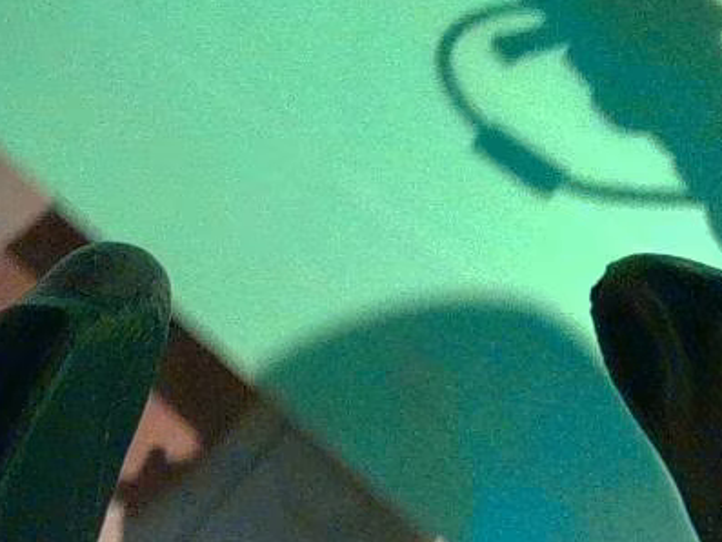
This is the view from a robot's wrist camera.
- How far away from the viewer does pixel x=642, y=339 sit?
- Looks like 0.093m.
- Can you tell how far pixel x=504, y=159 is from the camera?
- Roughly 0.287m from the viewpoint.
- Which is closer to where the photo was taken from, pixel x=451, y=384 or pixel x=28, y=390?
- Pixel x=28, y=390 is closer.
- Where along the depth axis is pixel x=75, y=60, counting from the camera?
- About 0.298m.
- Report the depth value at pixel x=635, y=144.
- 0.293m.
- Are the camera and pixel x=466, y=284 separated by more than 0.21m?
- yes
